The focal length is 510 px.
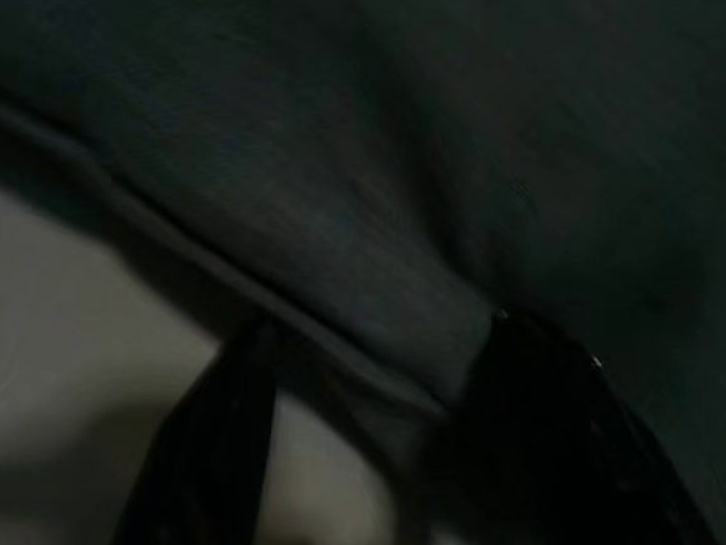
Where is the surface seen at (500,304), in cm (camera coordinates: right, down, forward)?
(2.5, 0.6, 9.3)

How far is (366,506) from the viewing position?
0.110m

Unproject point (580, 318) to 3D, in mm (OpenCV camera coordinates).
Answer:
(39, 8, 91)

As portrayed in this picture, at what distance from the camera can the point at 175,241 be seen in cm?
8.6

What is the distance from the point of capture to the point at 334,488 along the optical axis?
0.120 metres

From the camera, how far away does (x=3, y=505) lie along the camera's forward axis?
3.91 inches

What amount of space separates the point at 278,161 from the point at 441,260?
0.110ft

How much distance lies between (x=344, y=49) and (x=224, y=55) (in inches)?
0.81

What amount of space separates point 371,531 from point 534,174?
8.0cm

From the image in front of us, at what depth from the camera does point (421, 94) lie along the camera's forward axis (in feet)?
0.285

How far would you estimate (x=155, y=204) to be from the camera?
0.085 meters

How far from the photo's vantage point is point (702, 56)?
84mm

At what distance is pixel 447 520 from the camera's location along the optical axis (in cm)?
10.7

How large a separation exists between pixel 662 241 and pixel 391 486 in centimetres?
7.1

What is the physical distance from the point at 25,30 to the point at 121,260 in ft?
0.165

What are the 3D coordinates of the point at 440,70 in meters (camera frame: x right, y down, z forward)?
(0.013, -0.034, 0.086)

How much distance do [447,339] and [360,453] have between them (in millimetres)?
43

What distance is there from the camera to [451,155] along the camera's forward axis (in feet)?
0.289
